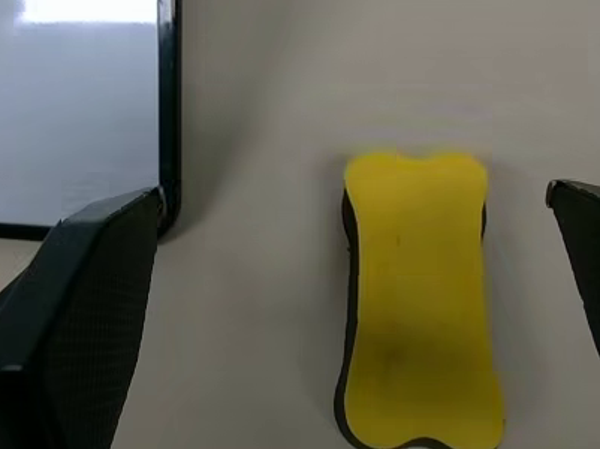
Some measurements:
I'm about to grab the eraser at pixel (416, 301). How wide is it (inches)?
Somewhere near 1.3 in.
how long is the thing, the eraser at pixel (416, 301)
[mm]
My estimate is 65 mm.
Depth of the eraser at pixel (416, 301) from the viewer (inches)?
The eraser at pixel (416, 301) sits about 5.3 in away.
